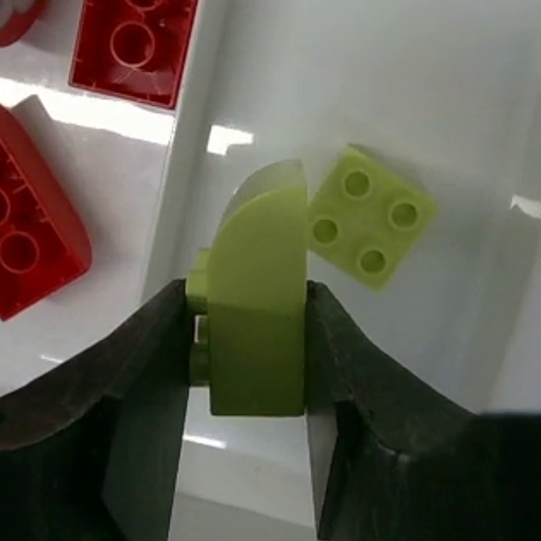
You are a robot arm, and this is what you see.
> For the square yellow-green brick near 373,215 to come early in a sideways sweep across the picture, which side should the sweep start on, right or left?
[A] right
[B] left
[A] right
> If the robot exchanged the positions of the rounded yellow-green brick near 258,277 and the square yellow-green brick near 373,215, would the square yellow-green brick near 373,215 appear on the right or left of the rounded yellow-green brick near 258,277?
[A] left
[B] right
[A] left
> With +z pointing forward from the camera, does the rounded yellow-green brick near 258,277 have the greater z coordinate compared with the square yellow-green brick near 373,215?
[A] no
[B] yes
[A] no
